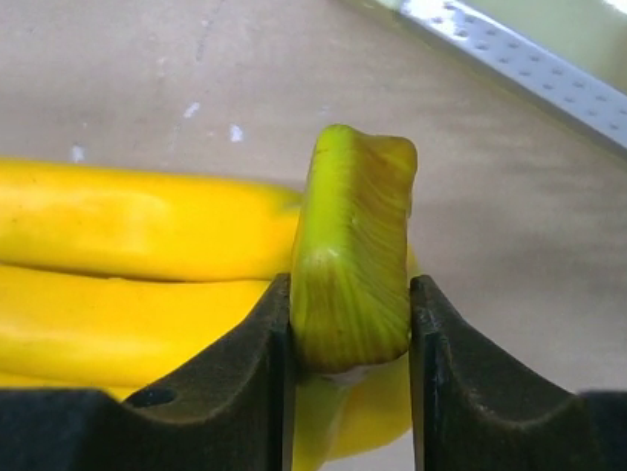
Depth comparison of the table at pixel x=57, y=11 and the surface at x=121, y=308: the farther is the table at pixel x=57, y=11.
